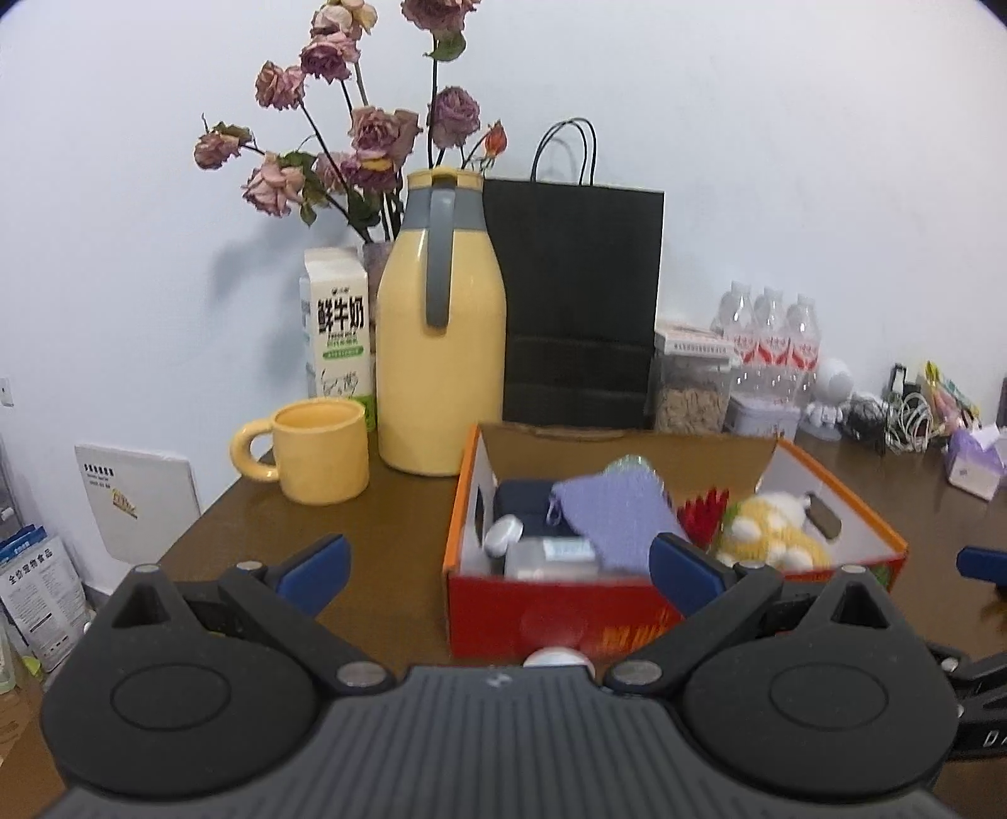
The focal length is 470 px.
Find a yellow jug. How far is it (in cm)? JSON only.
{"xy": [442, 302], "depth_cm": 40.6}
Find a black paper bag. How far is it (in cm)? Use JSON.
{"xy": [578, 251], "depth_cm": 55.0}
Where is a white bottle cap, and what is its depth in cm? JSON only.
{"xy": [508, 524], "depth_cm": 33.5}
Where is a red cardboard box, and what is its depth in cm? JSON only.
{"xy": [498, 618], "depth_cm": 24.2}
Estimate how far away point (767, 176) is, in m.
0.585
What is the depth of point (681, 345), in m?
0.531
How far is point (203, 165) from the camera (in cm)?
45.2
